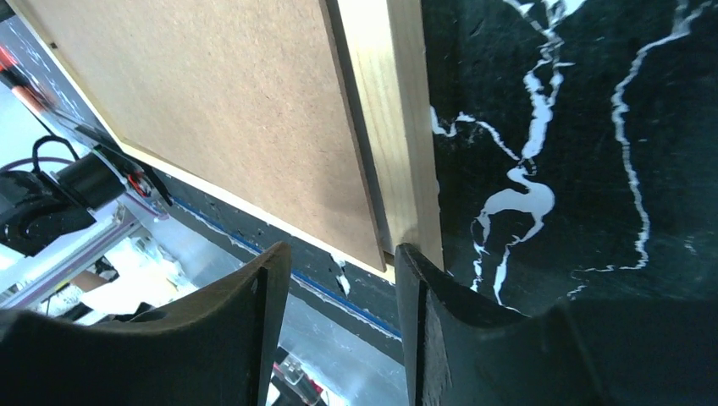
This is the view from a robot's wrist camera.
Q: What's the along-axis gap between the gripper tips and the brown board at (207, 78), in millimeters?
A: 69 mm.
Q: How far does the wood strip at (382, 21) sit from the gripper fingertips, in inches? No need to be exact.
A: 3 in.
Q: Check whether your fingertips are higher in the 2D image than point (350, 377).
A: Yes.
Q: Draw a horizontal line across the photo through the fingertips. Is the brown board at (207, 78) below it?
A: No.
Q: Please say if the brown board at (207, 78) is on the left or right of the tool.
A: Left.
